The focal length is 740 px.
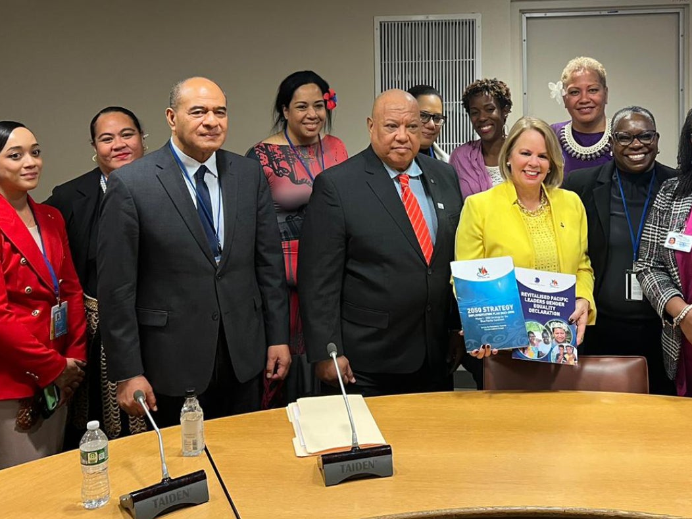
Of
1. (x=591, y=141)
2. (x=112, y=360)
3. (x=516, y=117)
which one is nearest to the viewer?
(x=112, y=360)

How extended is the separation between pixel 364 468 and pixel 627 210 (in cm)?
165

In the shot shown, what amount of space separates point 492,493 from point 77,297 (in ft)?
6.28

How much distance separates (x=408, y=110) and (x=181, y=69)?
302 cm

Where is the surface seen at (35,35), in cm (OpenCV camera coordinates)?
(-217, -157, 541)

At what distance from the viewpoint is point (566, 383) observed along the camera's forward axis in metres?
2.43

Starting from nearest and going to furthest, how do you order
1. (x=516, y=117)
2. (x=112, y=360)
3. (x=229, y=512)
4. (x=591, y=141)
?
(x=229, y=512) → (x=112, y=360) → (x=591, y=141) → (x=516, y=117)

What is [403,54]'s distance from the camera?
199 inches

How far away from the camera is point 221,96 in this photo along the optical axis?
2.66 m

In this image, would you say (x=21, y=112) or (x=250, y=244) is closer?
(x=250, y=244)

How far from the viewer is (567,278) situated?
2.34 m

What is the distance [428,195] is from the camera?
2.85 metres

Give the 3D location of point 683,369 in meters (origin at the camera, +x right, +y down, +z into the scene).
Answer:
(1.22, 0.40, 2.56)

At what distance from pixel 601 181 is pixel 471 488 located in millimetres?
1667

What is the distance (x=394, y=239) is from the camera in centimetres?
271

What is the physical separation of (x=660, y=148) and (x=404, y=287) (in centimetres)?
319

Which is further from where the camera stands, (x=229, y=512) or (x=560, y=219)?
(x=560, y=219)

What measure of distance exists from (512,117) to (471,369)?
8.32 feet

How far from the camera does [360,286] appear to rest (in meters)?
2.75

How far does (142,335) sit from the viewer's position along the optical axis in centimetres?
261

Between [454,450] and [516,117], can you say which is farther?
[516,117]

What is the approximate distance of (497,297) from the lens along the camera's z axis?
7.59 feet

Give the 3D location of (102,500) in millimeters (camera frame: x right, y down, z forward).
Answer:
(-553, 552, 1742)
